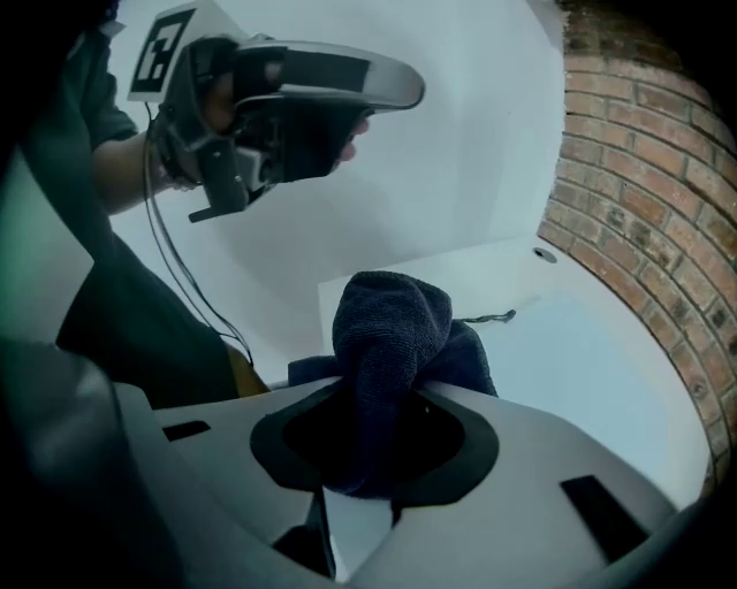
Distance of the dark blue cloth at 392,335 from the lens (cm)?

8.3 cm

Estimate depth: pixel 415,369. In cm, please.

8.3 cm

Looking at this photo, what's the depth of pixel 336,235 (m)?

0.297 m

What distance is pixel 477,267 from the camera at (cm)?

32.1 cm

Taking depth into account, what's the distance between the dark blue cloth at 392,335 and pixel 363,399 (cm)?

3.5 cm

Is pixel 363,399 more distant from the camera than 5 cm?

yes

